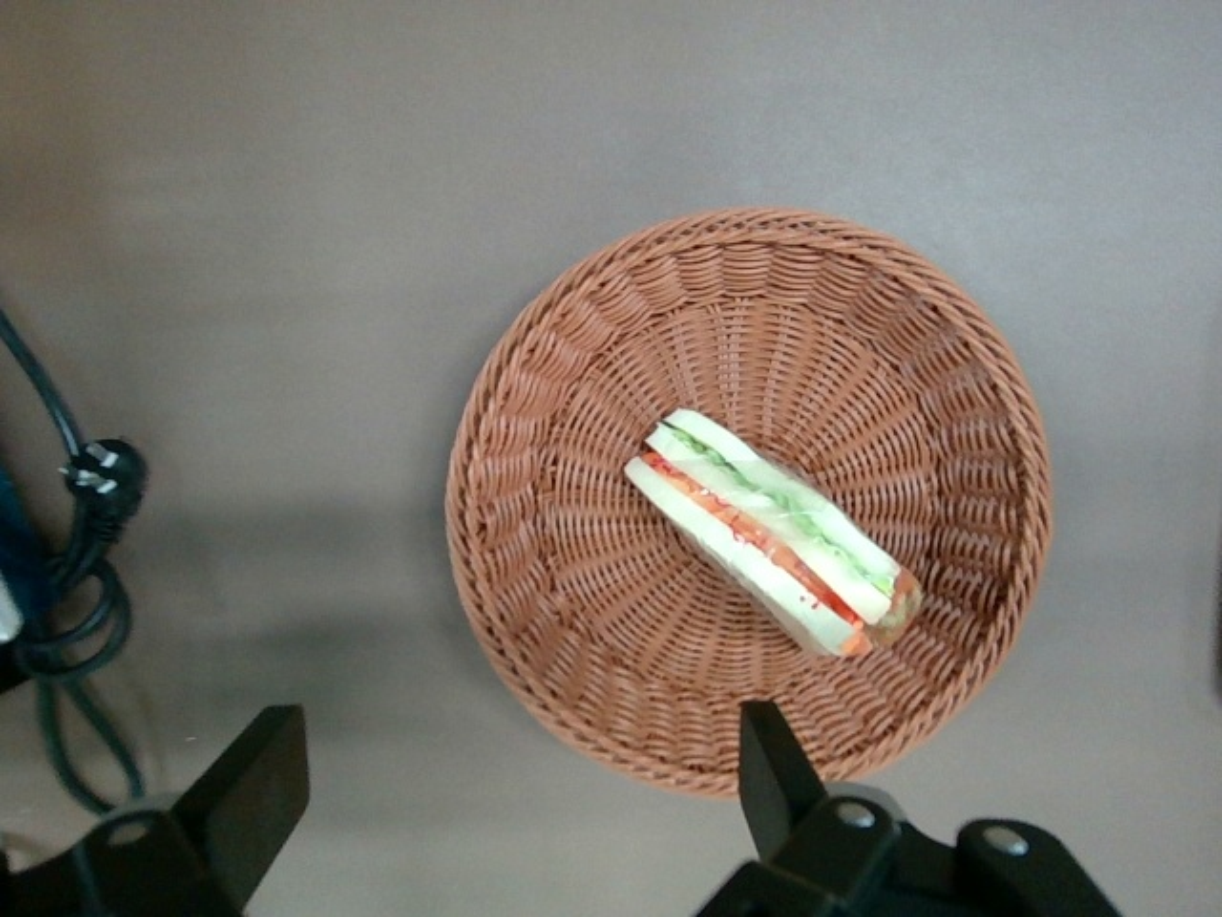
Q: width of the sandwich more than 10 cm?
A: no
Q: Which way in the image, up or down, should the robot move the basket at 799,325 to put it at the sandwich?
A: down
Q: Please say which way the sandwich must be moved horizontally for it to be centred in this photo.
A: left
